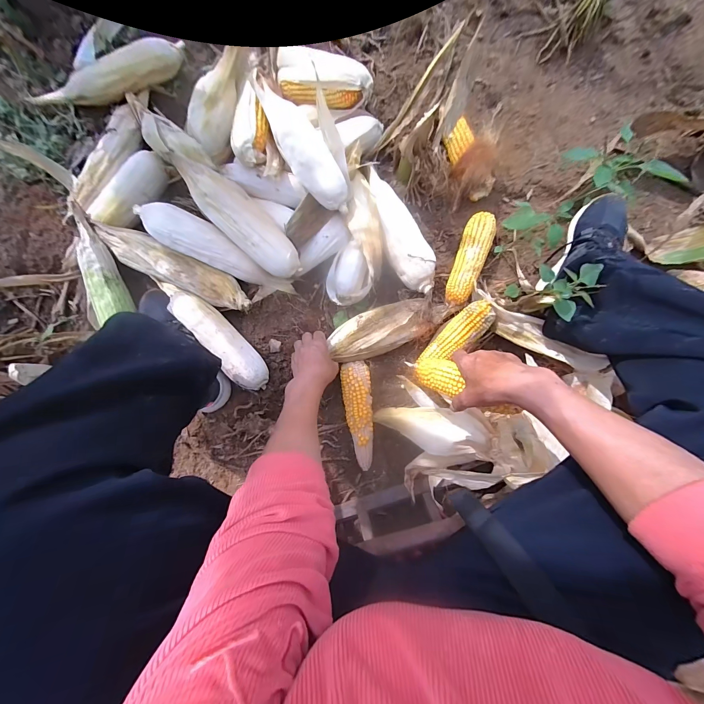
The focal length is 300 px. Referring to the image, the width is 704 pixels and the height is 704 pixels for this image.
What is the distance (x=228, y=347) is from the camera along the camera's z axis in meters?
0.528

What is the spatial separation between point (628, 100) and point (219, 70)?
842 millimetres

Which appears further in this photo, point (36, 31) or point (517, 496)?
point (36, 31)

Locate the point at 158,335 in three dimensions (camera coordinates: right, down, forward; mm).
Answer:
(-260, -22, 406)

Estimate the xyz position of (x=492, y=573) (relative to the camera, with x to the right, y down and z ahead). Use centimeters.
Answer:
(14.3, 22.6, 30.8)

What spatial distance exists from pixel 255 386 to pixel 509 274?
560 millimetres

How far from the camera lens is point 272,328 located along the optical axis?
594 millimetres

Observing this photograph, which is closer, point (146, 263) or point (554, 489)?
point (554, 489)

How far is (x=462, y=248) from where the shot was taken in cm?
61.1

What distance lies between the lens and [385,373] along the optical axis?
2.073ft

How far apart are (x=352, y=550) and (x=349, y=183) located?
0.583m

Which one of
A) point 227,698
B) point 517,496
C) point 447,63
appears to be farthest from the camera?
point 447,63

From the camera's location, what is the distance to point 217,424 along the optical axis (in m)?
0.574

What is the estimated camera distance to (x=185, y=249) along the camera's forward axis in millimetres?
531

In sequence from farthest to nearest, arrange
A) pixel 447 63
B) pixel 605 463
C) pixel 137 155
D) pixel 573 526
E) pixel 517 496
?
pixel 137 155 → pixel 447 63 → pixel 517 496 → pixel 573 526 → pixel 605 463

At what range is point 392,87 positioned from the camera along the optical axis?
25.36 inches

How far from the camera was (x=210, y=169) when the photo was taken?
510mm

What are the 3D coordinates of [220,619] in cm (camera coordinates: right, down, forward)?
(-7.6, 15.5, 17.5)

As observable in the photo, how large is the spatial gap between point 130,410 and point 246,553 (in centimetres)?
19.1

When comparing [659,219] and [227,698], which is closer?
[227,698]

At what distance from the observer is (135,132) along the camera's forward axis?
1.981 feet

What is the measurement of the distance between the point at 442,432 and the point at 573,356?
0.890ft

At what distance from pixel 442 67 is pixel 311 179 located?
0.893 ft
